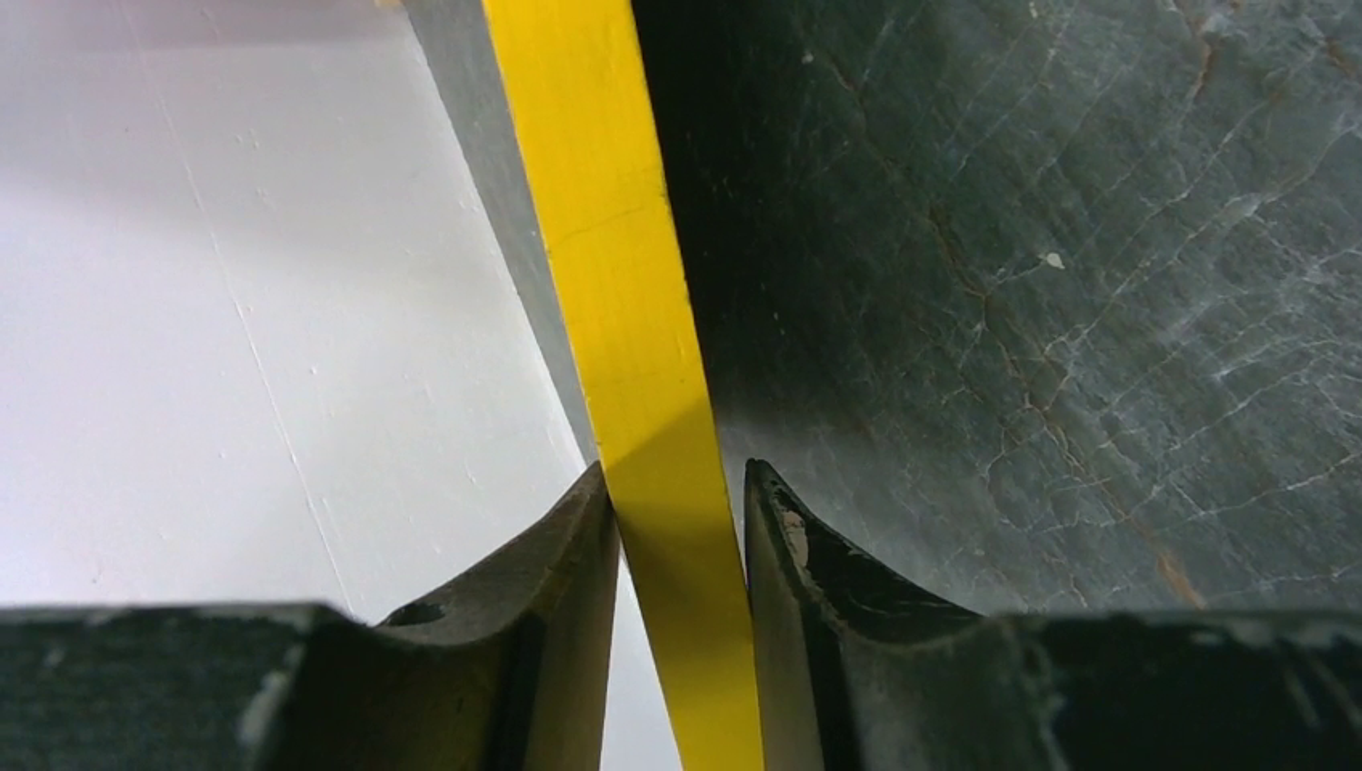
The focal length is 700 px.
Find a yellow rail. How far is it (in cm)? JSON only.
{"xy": [603, 209], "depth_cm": 10.7}
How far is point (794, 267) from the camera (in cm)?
27.1
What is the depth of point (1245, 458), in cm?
15.1
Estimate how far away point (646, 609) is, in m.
0.129
